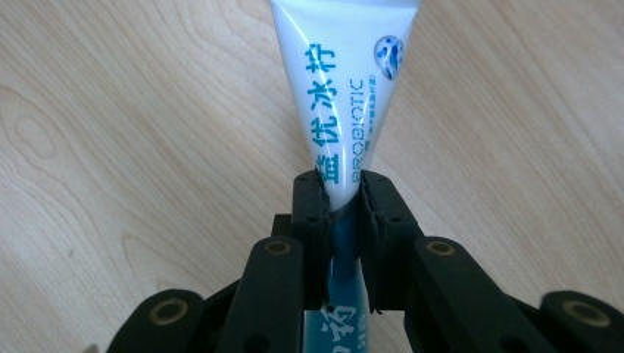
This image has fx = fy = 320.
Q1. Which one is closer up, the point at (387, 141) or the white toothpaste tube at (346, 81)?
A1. The closer one is the white toothpaste tube at (346, 81).

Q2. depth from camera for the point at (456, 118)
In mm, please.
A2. 162 millimeters from the camera.

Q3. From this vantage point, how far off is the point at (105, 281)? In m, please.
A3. The point at (105, 281) sits about 0.155 meters away.

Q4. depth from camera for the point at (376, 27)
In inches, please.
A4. 3.2 inches from the camera.

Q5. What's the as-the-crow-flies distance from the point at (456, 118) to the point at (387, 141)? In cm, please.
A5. About 3.8 centimeters, straight-line.

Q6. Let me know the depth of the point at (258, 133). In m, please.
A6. The depth is 0.159 meters.

